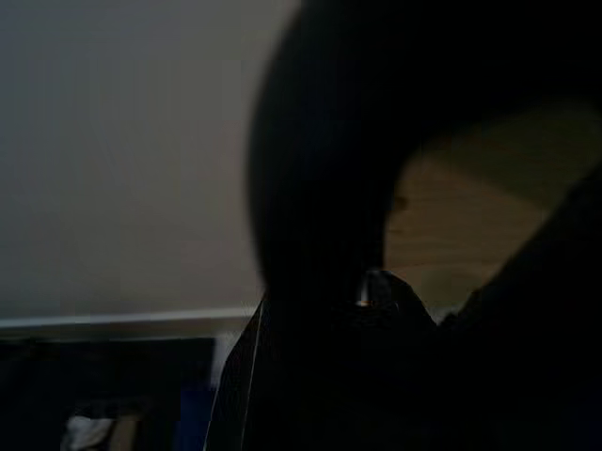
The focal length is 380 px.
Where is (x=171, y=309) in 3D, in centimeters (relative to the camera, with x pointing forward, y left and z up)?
(80.6, 27.2, -18.7)

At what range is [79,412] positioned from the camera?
773 millimetres

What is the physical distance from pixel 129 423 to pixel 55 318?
288mm

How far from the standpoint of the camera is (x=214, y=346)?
82.7cm

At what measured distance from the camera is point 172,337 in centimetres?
85.2

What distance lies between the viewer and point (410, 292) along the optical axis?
11.3cm

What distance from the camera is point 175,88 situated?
0.438 metres

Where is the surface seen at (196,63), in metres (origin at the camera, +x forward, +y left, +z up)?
(0.415, 0.113, 0.173)

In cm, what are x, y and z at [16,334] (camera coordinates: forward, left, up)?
(88.1, 65.5, -26.2)

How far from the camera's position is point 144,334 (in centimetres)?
85.3

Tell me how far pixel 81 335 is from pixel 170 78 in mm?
703

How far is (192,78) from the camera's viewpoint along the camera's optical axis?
427mm

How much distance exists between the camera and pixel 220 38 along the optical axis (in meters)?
0.395

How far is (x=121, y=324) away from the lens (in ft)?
2.726

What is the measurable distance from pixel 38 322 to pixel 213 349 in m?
0.400
